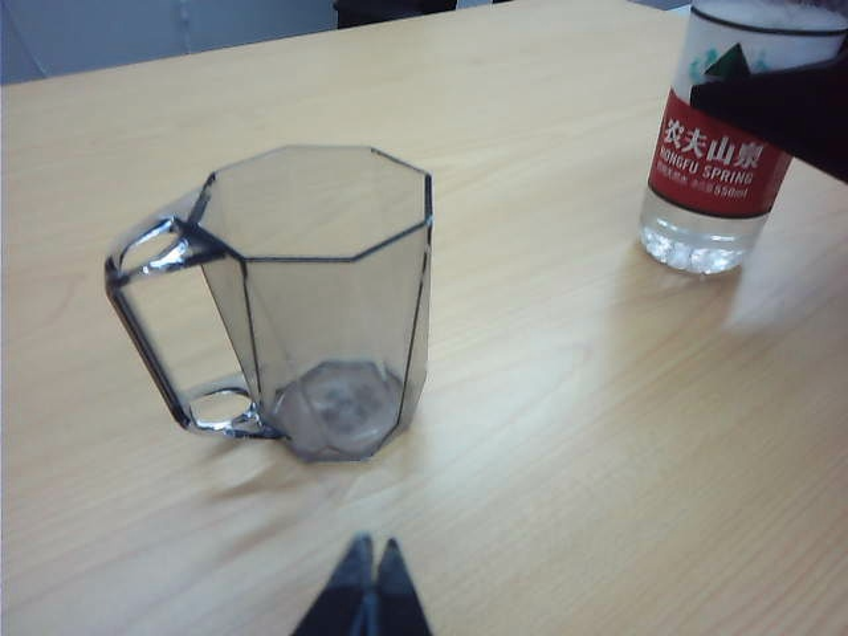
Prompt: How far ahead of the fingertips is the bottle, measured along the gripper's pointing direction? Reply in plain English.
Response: 0.239m in the pointing direction.

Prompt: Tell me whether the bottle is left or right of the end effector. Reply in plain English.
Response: I'd say right.

